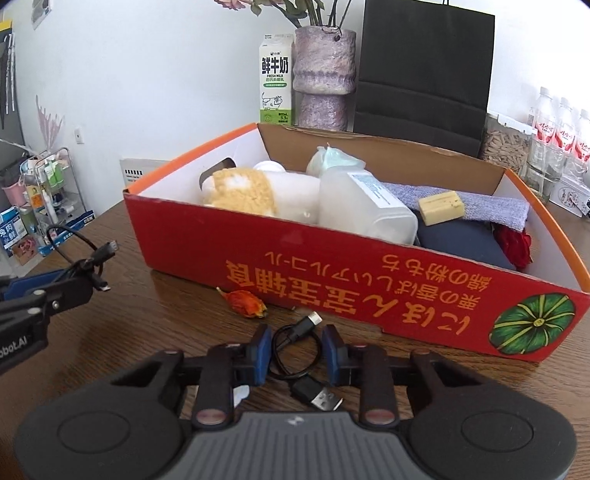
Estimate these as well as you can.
(1) How far off is the red box at (x=335, y=279) from point (x=54, y=308)? In millimetres, please.
Solution: 186 millimeters
(2) How far off is the orange scrap at (x=246, y=304) from point (x=536, y=292)? In millimetres, please.
Solution: 179 millimeters
(3) How far off is point (x=78, y=191) from point (x=175, y=239)? In millimetres, please.
Solution: 1718 millimeters
